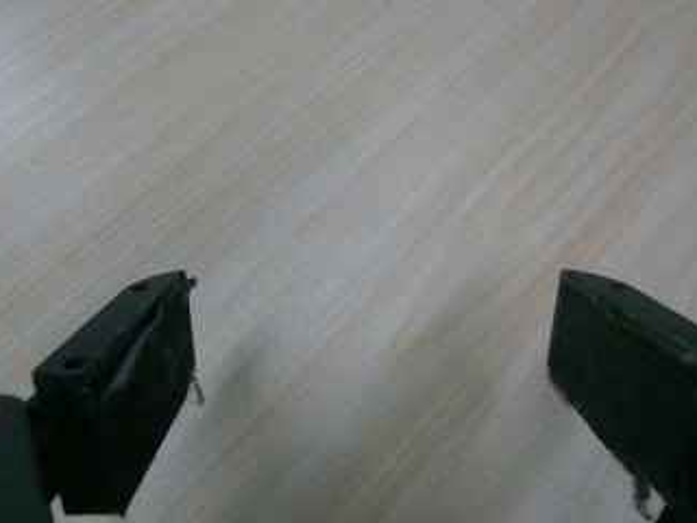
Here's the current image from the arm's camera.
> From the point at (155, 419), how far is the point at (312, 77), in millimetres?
118 mm.
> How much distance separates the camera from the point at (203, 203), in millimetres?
137 mm.
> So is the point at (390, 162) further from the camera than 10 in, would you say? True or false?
False.
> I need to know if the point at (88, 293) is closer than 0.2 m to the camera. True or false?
True.
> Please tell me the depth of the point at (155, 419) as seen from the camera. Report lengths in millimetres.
77 mm.
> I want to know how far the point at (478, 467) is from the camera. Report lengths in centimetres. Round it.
11 cm.
